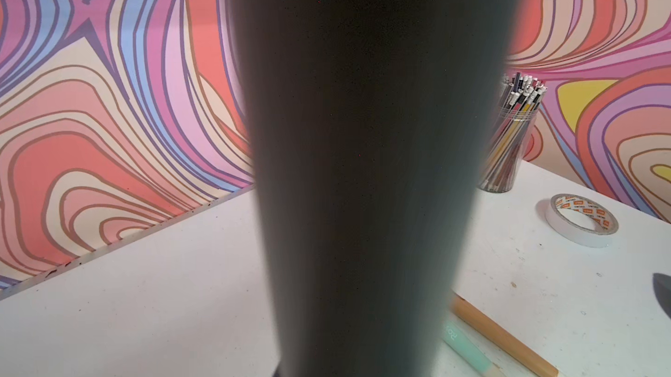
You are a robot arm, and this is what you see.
Question: How far do I need to slide sideways to line up with the mint-green handle, in centimeters? Just the number. Positive means left.
Answer: -11.6

Question: gripper pushed 30 cm where it points... still short of the mint-green handle? Yes or no?
Answer: No.

Question: Wrist camera view: which way, up or down, to aim the gripper at the mint-green handle?
Answer: down

